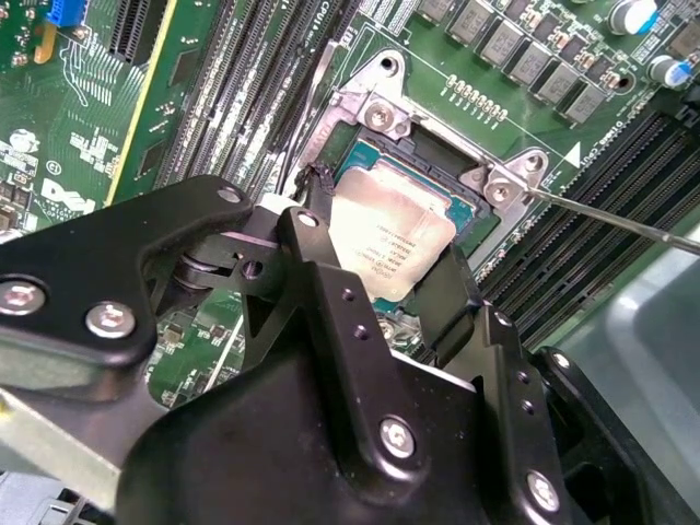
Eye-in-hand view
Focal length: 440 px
Q1. How far apart are the black square socket at x=441, y=176 and pixel x=194, y=203 in real space, point to point?
A1. Roughly 3.2 in in a straight line.

Q2. What's the extra depth of pixel x=504, y=361 beyond pixel x=295, y=430?
A2. It's 1.4 in farther away.

Q3. Along the viewing direction, how far away is pixel x=216, y=271?
A3. Maybe 4.2 in.

Q4. Which one's nearer, pixel x=194, y=203 or pixel x=305, y=78?
A4. Pretty sure it's pixel x=194, y=203.

